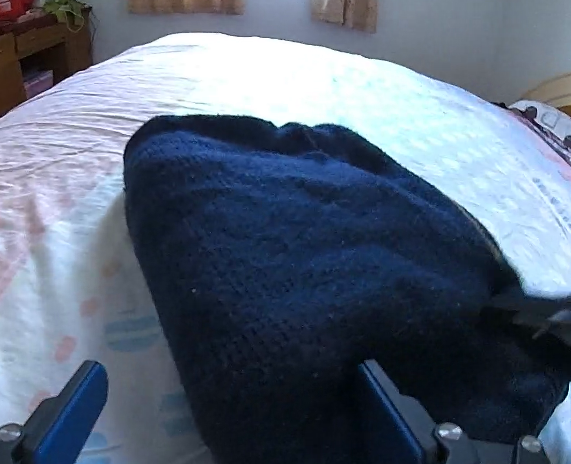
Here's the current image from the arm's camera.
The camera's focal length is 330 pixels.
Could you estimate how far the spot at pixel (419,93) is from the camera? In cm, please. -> 81.1
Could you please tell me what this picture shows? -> A dark blue knitted garment is draped over a light patterned bed, with gripper fingers visible at the bottom and right edges and a wooden piece of furniture in the background.
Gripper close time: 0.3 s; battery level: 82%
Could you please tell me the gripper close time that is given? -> The gripper close time is 0.3 s.
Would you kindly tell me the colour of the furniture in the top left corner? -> The furniture in the top left corner is brown.
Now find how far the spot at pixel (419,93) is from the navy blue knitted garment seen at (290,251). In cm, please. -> 86.7
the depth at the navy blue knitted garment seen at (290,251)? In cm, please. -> 14.3
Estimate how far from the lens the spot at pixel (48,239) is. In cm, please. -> 18.8
